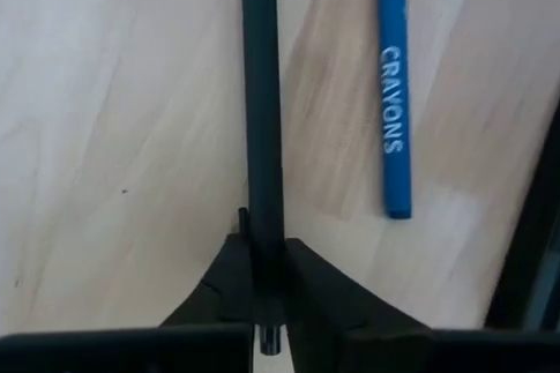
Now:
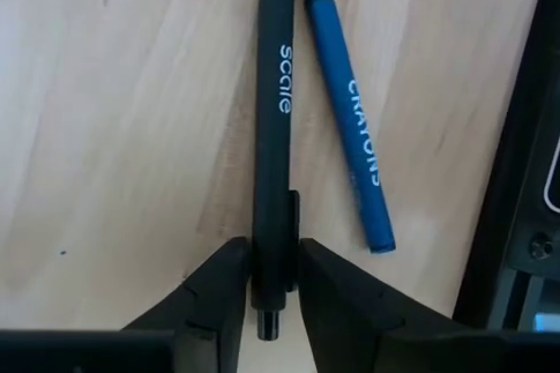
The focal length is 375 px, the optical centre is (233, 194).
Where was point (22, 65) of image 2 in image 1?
[55, 29]
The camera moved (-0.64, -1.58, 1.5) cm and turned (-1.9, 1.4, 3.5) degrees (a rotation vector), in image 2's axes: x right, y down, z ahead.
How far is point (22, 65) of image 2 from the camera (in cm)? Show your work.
Same point in image 1: (55, 29)
Lens distortion: small
With the camera's turn undone = (55, 29) rotated by (1.9, -1.4, -3.5) degrees = (30, 24)
Shift in y = 24 − 65 = -41 px
Pixels from centre = 24 − 194 = -170 px
Depth = (focal length × move down − pixels from centre × move ahead) / shift = (375 × (-1.58) − (-170) × 1.5) / (-41) = (-592.5 − (-255)) / (-41) = -337.5 / (-41) = 8.2 cm
